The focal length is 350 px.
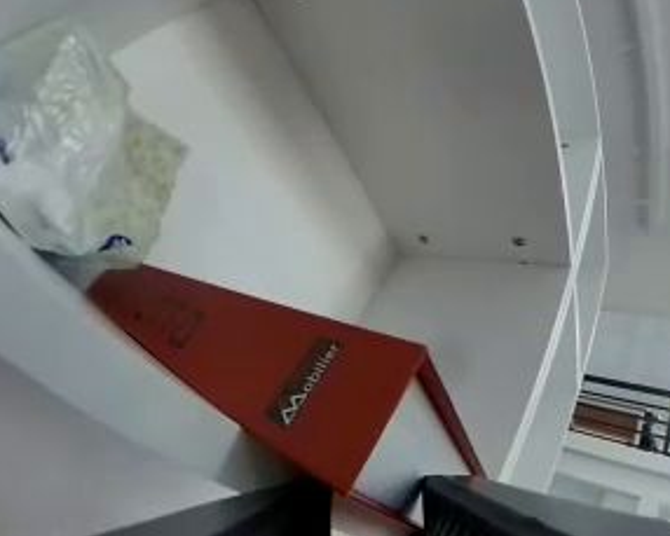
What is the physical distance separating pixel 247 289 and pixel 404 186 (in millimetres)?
210

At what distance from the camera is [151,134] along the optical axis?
168mm

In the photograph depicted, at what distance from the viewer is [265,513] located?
0.069 metres

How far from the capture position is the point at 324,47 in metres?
0.323

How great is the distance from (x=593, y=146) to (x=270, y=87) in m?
0.491

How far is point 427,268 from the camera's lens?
45.9cm

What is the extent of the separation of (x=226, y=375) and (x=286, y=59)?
1.172 ft

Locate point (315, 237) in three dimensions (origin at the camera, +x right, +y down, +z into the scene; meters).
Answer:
(-0.022, -0.034, 0.398)

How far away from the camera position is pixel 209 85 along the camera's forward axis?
0.302m

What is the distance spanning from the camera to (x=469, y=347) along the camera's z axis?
0.339 m

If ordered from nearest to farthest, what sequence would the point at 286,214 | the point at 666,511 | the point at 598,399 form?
the point at 286,214
the point at 666,511
the point at 598,399

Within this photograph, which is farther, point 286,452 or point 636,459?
point 636,459

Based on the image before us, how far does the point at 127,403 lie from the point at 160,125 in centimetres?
28.0

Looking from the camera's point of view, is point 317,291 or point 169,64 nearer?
point 169,64

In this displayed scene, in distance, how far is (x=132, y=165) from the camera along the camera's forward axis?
0.164 m

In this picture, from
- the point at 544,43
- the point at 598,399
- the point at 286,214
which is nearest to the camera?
the point at 286,214

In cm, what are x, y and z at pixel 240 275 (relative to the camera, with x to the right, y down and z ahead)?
(-9.1, 0.6, 33.5)

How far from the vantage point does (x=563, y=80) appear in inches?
18.02

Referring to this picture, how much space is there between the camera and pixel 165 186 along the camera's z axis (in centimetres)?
18.6

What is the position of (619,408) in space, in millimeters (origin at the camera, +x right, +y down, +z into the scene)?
(3352, 1606, 3183)

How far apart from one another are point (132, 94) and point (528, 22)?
0.303m

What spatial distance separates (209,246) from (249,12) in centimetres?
23.6

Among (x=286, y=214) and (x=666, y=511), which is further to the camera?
(x=666, y=511)
